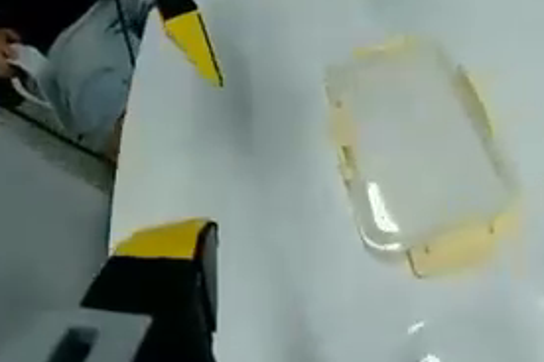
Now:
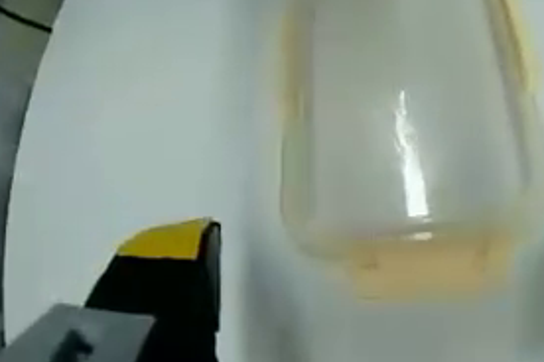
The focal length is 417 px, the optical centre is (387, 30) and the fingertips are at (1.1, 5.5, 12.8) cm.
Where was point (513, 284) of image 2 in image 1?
[508, 261]
